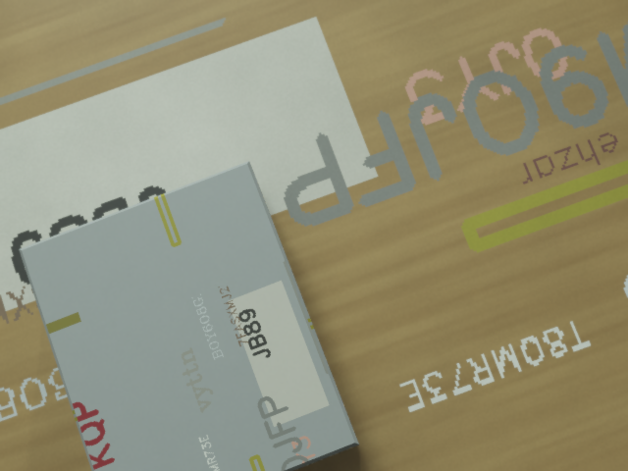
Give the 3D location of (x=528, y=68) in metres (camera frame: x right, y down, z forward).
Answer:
(0.066, -0.051, 0.319)

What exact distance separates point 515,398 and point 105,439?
0.379ft

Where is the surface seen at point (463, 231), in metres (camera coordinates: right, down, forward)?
(0.044, -0.001, 0.310)

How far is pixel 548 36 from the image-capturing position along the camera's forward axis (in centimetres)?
32.1

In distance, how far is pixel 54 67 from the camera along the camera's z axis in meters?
0.326

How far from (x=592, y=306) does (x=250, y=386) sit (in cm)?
10.3

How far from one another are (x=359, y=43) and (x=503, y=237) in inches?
2.94

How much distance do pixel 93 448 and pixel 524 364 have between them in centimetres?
12.3

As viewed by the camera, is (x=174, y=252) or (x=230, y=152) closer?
(x=174, y=252)

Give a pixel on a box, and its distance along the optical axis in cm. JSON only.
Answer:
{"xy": [187, 336], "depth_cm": 27.8}

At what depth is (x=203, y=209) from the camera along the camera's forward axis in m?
0.285

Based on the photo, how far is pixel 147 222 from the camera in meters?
0.285

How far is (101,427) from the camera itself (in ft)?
0.901

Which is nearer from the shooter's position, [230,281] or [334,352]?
[230,281]

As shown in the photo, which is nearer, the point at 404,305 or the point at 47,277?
the point at 47,277

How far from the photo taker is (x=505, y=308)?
304 millimetres

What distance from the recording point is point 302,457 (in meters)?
0.270

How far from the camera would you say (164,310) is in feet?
0.919
